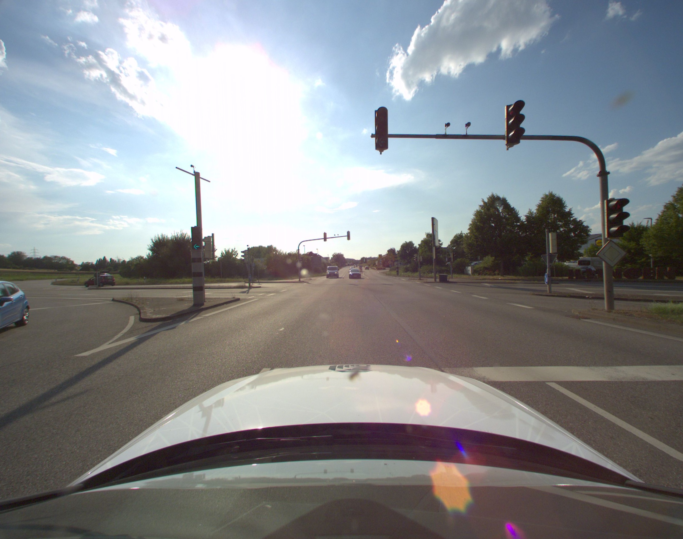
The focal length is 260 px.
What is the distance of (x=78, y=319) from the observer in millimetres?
8812

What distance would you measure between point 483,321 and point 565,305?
519 centimetres

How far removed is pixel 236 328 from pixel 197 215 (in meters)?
7.96

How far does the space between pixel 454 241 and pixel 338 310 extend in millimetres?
51111

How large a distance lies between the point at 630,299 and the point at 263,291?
2109 cm

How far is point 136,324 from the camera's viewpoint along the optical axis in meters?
7.69

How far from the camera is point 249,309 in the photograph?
10426 millimetres

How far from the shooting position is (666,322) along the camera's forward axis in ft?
19.9

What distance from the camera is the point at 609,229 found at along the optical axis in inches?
293

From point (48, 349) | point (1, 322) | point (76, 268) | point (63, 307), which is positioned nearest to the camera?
point (48, 349)

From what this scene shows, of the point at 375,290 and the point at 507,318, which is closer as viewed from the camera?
the point at 507,318

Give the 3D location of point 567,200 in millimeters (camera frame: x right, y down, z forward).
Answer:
(23613, -7124, 27275)

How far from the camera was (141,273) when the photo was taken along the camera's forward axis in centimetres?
5143

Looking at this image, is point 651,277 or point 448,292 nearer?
point 448,292

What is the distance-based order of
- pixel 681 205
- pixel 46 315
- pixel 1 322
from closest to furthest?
pixel 1 322 → pixel 46 315 → pixel 681 205

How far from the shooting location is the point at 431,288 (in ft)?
61.5

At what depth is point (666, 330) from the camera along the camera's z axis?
5744mm

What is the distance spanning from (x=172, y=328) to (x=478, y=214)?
103 ft

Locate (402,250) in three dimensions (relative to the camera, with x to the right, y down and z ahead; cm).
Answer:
(1578, -485, 7187)

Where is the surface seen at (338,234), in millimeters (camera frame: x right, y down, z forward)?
(-1003, -4312, 33708)

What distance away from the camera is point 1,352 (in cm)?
522

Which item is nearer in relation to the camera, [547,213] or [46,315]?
[46,315]

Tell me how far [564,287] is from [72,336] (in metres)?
25.5
